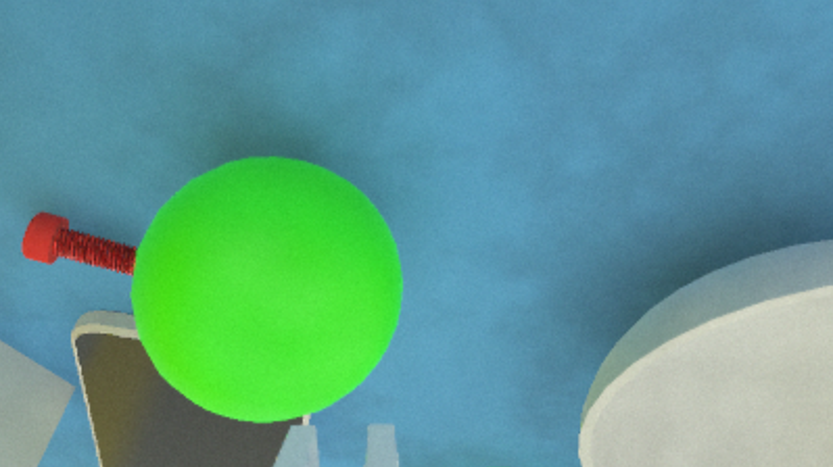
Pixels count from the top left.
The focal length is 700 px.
if the hand moves 17 centimetres straight ahead, does it still fall short of the bolt
1: Yes 2: No
2
From the camera's perspective on the wrist, up or down to point at the ball?
1: down 2: up
2
Tell me the distance from the camera to the bowl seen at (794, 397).
1: 35.9 centimetres 2: 21.5 centimetres 3: 12.9 centimetres 4: 7.7 centimetres
2
In this image, is the phone less than 9 centimetres from the tips of the fingers?
1: Yes 2: No
2
lateral/vertical alignment correction for the bolt
1: 7.5 centimetres left; 0.6 centimetres up 2: 7.5 centimetres right; 0.6 centimetres up
1
How far are you from pixel (78, 15)? Measure from the fingertips.
1: 6.0 centimetres 2: 10.3 centimetres 3: 17.7 centimetres
2
remaining gripper advance to the ball?
1: 3.1 centimetres 2: 2.0 centimetres
2
